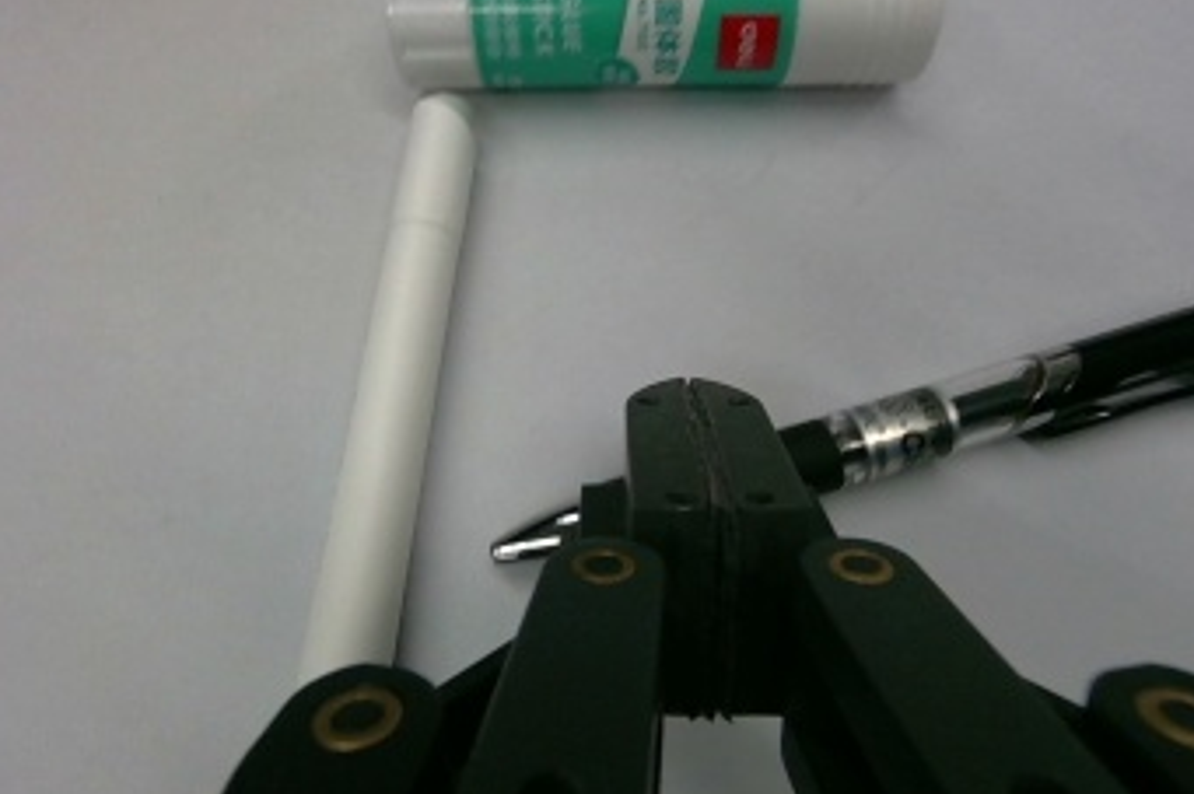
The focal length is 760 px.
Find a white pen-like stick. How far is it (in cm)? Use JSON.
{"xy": [369, 550], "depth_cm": 11.3}
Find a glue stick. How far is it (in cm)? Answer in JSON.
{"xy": [491, 29], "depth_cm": 13.2}
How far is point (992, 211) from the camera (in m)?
0.14
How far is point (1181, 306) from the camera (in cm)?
13.5
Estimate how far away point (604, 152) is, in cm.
14.6
